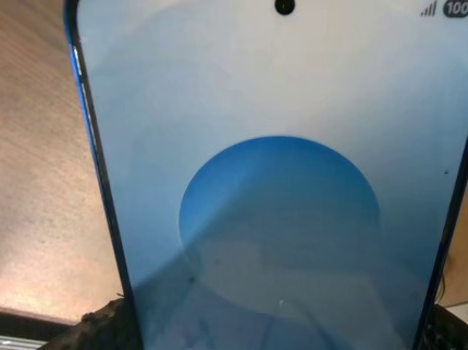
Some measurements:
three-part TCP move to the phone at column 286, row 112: 0 cm right, 6 cm up, 0 cm back.
